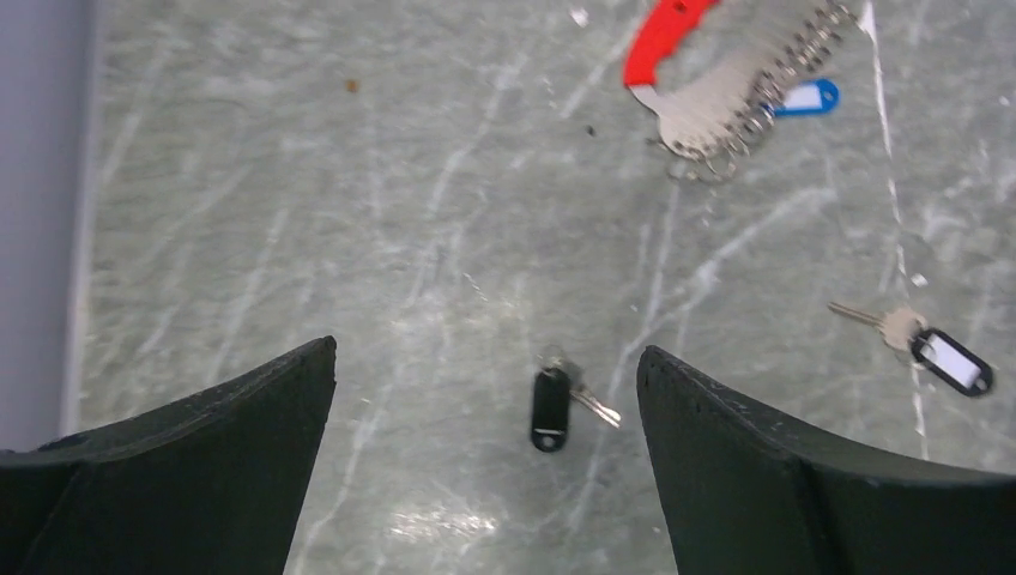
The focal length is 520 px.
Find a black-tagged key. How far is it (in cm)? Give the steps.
Location: (943, 356)
Edges: (941, 378), (963, 346)
Apparent size = sqrt((963 - 941)^2 + (378 - 346)^2) = 39 px
Physical size ≈ 2.2 cm
Depth = focal length * physical size / apparent size = 520 * 2.2 / 39 = 29.3 cm
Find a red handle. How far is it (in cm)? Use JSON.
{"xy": [661, 44], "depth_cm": 31.9}
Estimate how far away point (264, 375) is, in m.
0.111
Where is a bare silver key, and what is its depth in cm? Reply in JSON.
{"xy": [901, 322], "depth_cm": 29.4}
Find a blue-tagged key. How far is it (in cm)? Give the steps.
Location: (812, 98)
Edges: (784, 99), (839, 95)
Apparent size = sqrt((839 - 784)^2 + (99 - 95)^2) = 55 px
Physical size ≈ 3.3 cm
Depth = focal length * physical size / apparent size = 520 * 3.3 / 55 = 31.2 cm
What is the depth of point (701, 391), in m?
0.104
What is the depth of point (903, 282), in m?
0.297
